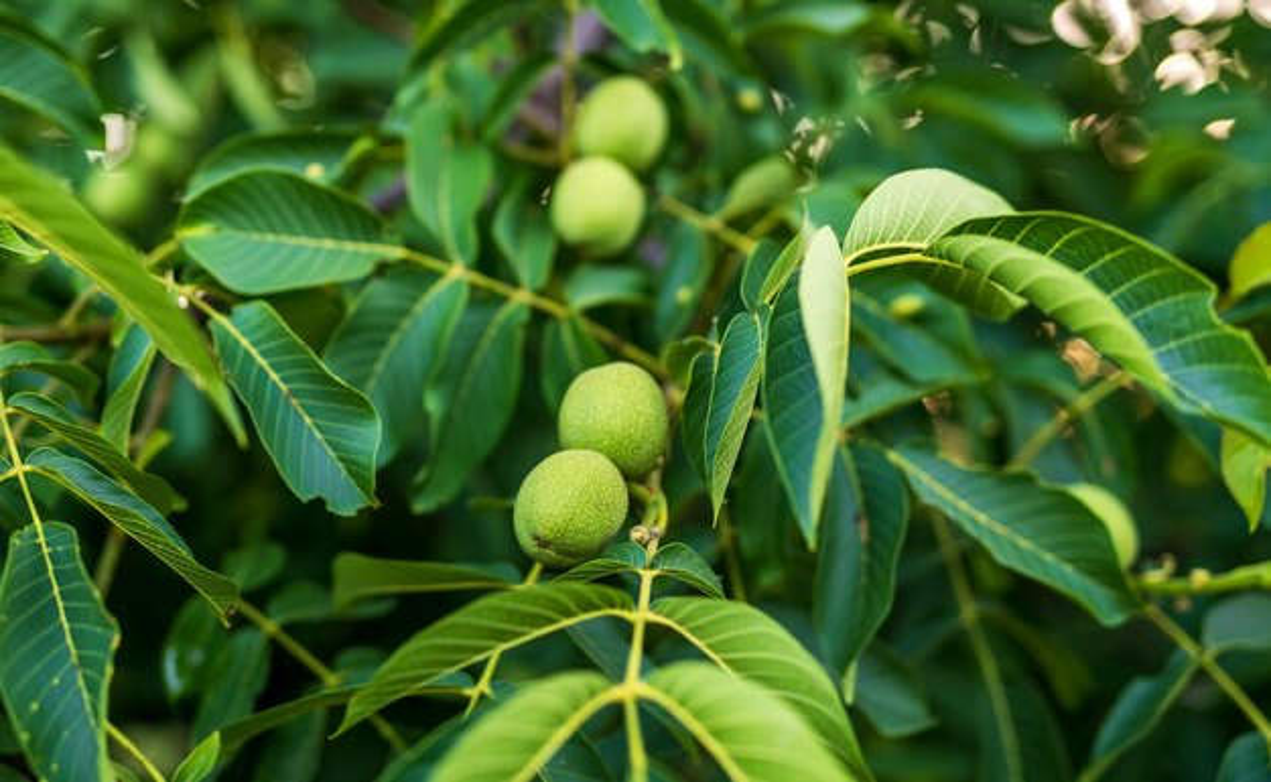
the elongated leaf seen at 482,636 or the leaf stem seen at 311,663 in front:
The elongated leaf.
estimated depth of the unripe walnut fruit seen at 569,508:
24.5 in.
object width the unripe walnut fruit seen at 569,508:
1.6 in.
